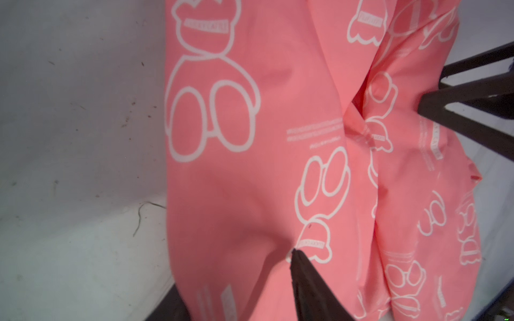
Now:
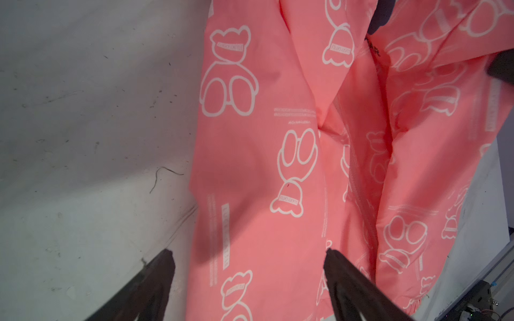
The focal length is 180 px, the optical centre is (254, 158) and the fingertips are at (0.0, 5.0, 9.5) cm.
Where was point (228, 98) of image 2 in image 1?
[209, 124]
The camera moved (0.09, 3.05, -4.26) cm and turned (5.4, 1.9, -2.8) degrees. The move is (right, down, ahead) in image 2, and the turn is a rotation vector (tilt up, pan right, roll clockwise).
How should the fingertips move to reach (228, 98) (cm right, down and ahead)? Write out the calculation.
Match in image 1: (209, 124)
Lens distortion: small
With the camera's turn undone = (209, 124) rotated by (-5.4, -1.9, 2.8) degrees = (205, 139)
Disparity in y = 139 − 98 = 41 px
Pixels from centre = 139 − 158 = -19 px
Depth = (focal length × move down − pixels from centre × move ahead) ÷ disparity = (180 × 3.05 − (-19) × (-4.26)) ÷ 41 = (549 − 80.94) ÷ 41 = 468.06 ÷ 41 = 11.4 cm
Right of the camera ≈ -1.7 cm
Down from the camera ≈ -3.6 cm
Offset = (right, down, depth) − fingertips = (-1.7, -3.6, 11.4) − (0.0, 5.0, 9.5) = (-1.7, -8.6, 1.9) cm
Between the fingers? no
